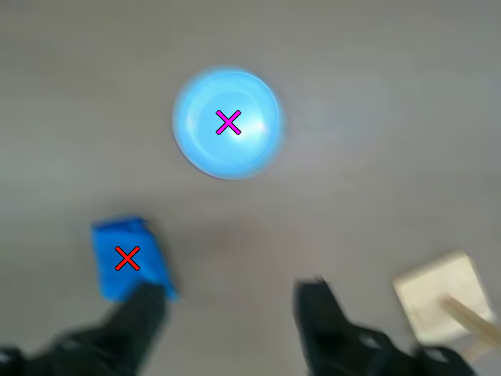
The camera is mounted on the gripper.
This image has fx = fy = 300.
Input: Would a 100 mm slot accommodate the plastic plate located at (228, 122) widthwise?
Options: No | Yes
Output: No
